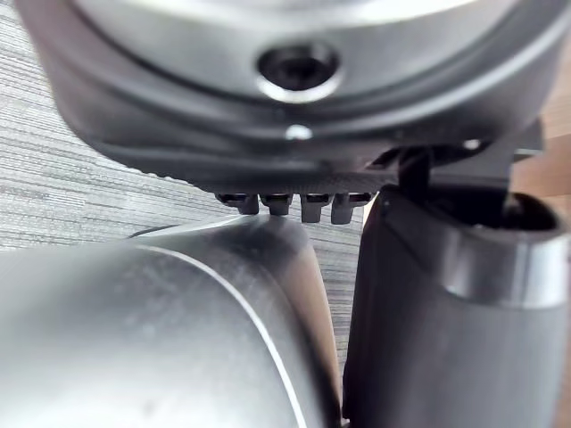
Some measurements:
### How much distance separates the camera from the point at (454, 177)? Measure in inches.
about 2.1in

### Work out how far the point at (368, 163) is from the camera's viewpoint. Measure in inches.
about 2.6in

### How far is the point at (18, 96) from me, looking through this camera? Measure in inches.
about 14.7in

